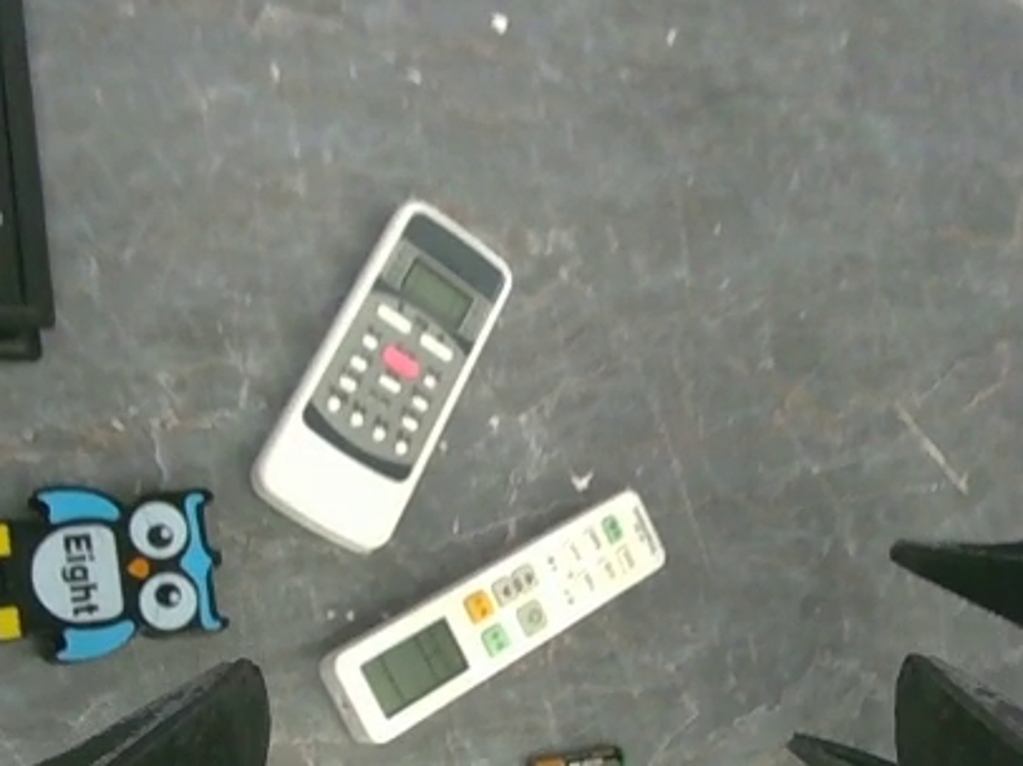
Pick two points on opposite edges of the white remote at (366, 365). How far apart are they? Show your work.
True span: about 5.1 cm
Edge pixels: (323, 341), (446, 410)
Apparent span = sqrt((446 - 323)^2 + (410 - 341)^2) = 141 px
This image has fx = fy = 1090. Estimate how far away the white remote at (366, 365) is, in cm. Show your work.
Distance from the camera = focal length * true span / apparent span = 1090 * 5.1 / 141 = 39.4 cm
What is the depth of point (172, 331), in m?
0.38
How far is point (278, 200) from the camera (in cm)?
40.3
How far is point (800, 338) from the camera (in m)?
0.55
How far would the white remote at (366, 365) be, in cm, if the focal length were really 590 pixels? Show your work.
Distance from the camera = focal length * true span / apparent span = 590 * 5.1 / 141 = 21.3 cm
